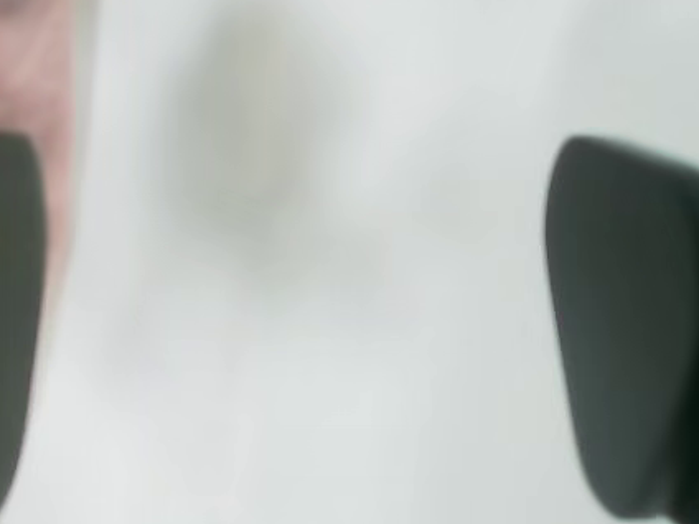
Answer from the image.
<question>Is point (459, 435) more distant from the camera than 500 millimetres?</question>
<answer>no</answer>
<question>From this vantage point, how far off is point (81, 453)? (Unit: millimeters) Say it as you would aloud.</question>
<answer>one hundred eighty-seven millimetres</answer>
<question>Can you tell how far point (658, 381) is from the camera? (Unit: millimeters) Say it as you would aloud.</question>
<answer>eighty-one millimetres</answer>
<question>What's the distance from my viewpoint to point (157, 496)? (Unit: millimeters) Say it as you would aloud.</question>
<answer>one hundred eighty-six millimetres</answer>
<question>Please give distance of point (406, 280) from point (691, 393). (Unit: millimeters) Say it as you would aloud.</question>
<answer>one hundred twenty millimetres</answer>
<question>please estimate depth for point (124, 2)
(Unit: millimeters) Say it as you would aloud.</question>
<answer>two hundred millimetres</answer>
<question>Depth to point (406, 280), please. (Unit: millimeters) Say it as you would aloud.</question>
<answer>one hundred ninety-six millimetres</answer>
